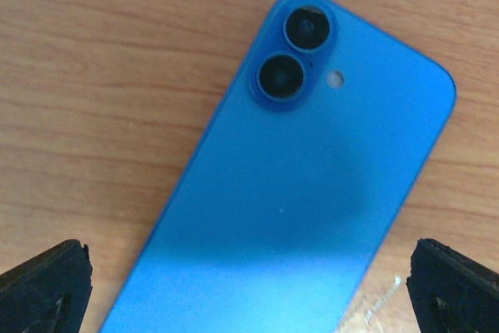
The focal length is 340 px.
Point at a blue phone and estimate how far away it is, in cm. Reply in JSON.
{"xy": [299, 189], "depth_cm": 11.3}
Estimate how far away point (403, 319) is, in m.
0.124
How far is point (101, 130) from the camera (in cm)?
11.6
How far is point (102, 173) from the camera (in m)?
0.117
